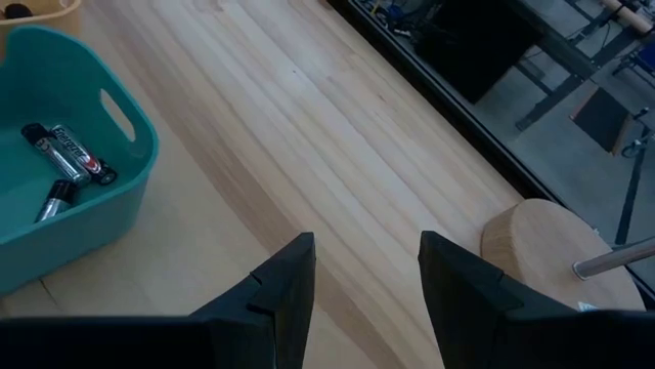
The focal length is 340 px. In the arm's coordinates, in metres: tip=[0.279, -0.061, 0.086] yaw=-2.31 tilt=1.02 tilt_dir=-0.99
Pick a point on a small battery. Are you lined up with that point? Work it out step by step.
Small battery: at (103, 174)
Spot straight below the gripper: (280, 320)
Offset right in the image ≈ -0.110 m
Offset up in the image ≈ 0.065 m
Image right, in the arm's axes = (cos(yaw), sin(yaw)) = (cos(-2.31), sin(-2.31)) = (-0.674, -0.739)
Image up, in the arm's axes = (-sin(yaw), cos(yaw)) = (0.739, -0.674)
Move = offset right × image right + offset up × image up = -0.110 × (-0.674, -0.739) + 0.065 × (0.739, -0.674) = (0.122, 0.037) m
Goal = tip + move = (0.279, -0.061) + (0.122, 0.037) = (0.401, -0.024) m
Distance to move = √(0.122² + 0.037²) = 0.127 m
Lined up (within 0.02 m)? 0.127 ≥ 0.02, so no
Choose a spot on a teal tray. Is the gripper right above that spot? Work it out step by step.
Teal tray: at (55, 76)
Spot straight below the gripper: (280, 320)
Offset right in the image ≈ -0.141 m
Offset up in the image ≈ 0.099 m
Image right, in the arm's axes = (cos(yaw), sin(yaw)) = (cos(-2.31), sin(-2.31)) = (-0.674, -0.739)
Image up, in the arm's axes = (-sin(yaw), cos(yaw)) = (0.739, -0.674)
Move = offset right × image right + offset up × image up = -0.141 × (-0.674, -0.739) + 0.099 × (0.739, -0.674) = (0.168, 0.037) m
Goal = tip + move = (0.279, -0.061) + (0.168, 0.037) = (0.447, -0.024) m
Distance to move = √(0.168² + 0.037²) = 0.172 m
Lined up (within 0.02 m)? 0.172 ≥ 0.02, so no
